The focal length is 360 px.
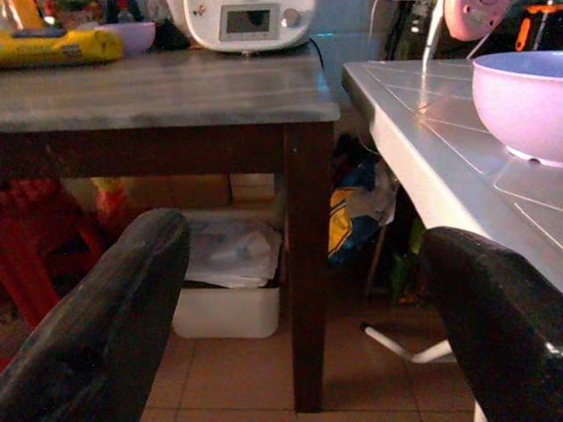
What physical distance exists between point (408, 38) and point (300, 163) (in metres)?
0.500

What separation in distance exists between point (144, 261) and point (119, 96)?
0.496m

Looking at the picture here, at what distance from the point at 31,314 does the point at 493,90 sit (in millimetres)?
930

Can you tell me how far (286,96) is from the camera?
45.2 cm

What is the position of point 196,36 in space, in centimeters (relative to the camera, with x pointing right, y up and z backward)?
(-17.5, 35.4, -72.7)

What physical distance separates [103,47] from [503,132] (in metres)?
0.749

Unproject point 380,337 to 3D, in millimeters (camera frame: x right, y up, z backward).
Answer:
(251, -326, -922)

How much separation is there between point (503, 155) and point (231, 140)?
0.933 feet

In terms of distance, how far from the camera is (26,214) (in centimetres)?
75.9

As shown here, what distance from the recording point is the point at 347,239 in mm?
826

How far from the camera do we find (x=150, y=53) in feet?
2.736

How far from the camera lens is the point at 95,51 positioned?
0.711m

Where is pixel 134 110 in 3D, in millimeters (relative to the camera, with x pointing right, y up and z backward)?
(-178, 120, -428)

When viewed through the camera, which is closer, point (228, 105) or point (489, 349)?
point (489, 349)

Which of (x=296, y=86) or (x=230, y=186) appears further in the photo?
(x=230, y=186)

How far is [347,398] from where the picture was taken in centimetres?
84.5

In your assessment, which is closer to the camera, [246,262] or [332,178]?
[332,178]

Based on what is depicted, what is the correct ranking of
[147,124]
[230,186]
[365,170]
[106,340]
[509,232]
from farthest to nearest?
[230,186] → [365,170] → [147,124] → [509,232] → [106,340]

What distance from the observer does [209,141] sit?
0.432m

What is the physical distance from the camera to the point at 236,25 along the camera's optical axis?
2.356ft

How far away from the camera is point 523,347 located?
2.40 inches

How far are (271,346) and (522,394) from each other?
97.9cm

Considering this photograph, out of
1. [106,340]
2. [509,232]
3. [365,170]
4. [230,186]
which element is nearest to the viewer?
[106,340]
